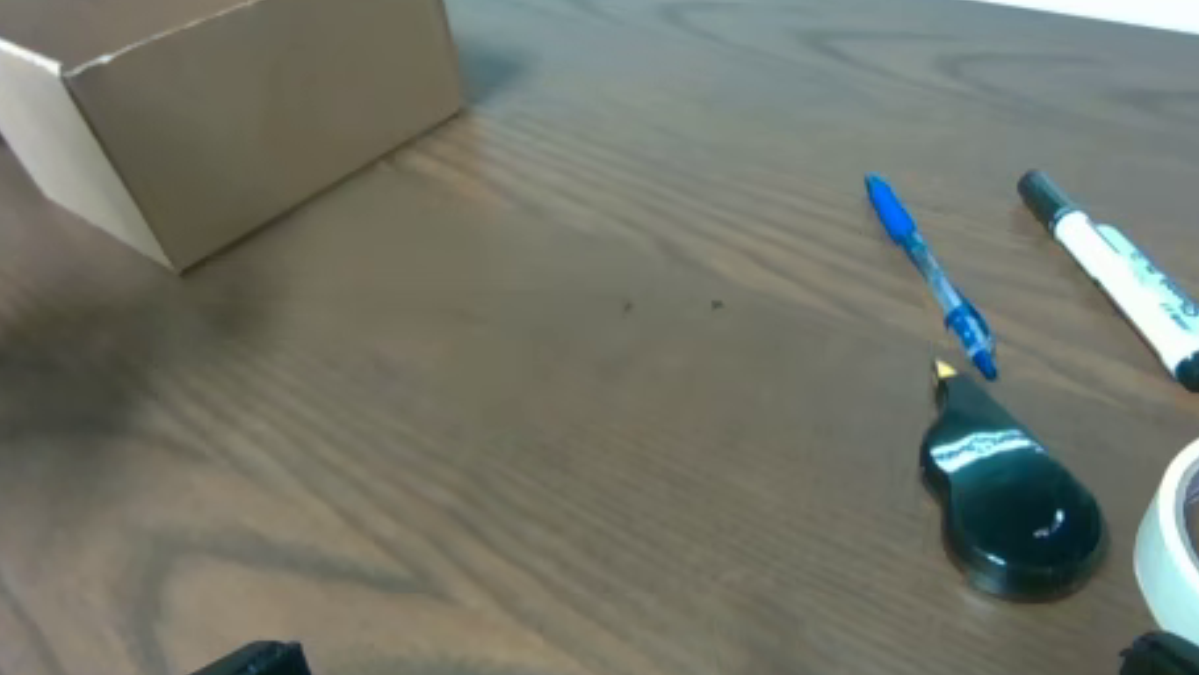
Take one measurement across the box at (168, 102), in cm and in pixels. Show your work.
Physical size ≈ 22.3 cm
Edge pixels: (13, 151), (443, 16)
Size in pixels = √((443 − 13)² + (151 − 16)²) = 451 px
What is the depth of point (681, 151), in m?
0.45
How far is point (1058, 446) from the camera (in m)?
0.30
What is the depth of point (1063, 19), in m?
0.55
